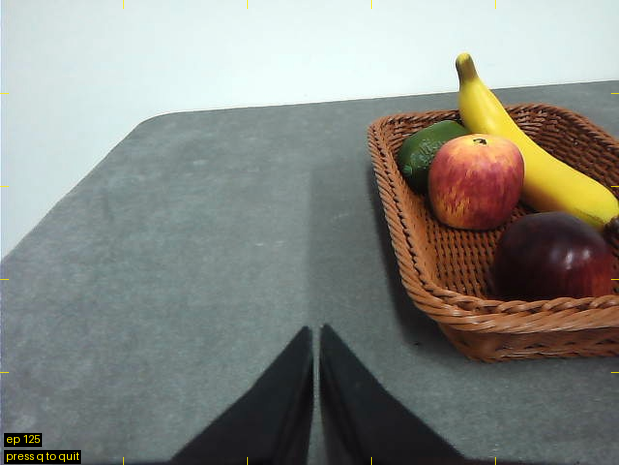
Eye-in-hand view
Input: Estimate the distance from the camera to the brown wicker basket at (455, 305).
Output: 8 in
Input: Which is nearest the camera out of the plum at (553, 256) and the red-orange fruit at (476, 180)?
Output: The plum
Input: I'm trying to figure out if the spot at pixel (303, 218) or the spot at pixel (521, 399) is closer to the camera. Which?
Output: The spot at pixel (521, 399)
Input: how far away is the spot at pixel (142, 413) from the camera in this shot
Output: 10 in
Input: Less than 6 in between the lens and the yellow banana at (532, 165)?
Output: No
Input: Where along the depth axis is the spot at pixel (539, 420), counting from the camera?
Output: 9 in
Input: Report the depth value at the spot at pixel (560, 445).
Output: 8 in
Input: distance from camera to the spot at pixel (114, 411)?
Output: 10 in
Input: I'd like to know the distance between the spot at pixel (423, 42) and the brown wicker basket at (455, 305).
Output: 23 in
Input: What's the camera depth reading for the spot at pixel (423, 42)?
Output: 26 in
